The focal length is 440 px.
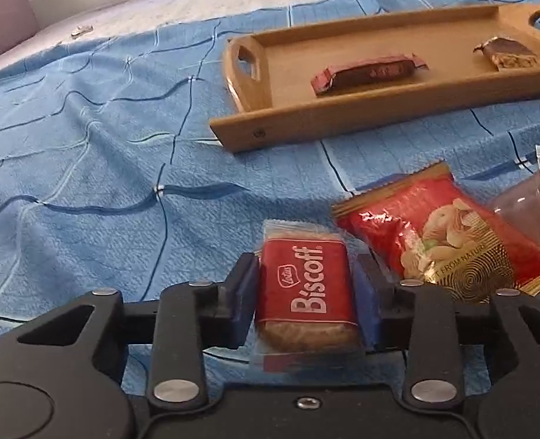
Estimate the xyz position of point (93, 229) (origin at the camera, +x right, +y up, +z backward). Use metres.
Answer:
(-0.106, -0.008, -0.250)

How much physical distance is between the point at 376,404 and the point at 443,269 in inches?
3.45

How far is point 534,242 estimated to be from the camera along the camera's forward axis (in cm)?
14.6

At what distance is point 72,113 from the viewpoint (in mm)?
410

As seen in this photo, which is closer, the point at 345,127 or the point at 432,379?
the point at 432,379

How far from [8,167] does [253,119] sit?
245mm

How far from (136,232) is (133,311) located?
0.15m

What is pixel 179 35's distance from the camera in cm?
61.9

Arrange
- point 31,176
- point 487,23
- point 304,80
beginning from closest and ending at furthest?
point 31,176, point 304,80, point 487,23

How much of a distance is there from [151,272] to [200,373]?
0.15m

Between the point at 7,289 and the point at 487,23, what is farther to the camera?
the point at 487,23

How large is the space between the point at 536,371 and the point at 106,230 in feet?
0.77

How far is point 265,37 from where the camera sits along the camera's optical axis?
1.572 feet

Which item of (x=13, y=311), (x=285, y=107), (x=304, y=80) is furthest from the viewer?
(x=304, y=80)

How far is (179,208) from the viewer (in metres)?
0.23

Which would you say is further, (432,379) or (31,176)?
(31,176)

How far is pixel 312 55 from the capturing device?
1.409 feet

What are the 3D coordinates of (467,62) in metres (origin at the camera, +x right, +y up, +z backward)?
(0.179, 0.140, -0.353)

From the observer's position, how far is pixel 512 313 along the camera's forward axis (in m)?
0.08

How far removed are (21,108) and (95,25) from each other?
0.70m

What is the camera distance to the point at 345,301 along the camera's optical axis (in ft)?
0.44

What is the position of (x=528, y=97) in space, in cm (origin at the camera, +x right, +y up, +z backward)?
(19.3, 8.6, -27.8)

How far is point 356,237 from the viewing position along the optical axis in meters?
0.20
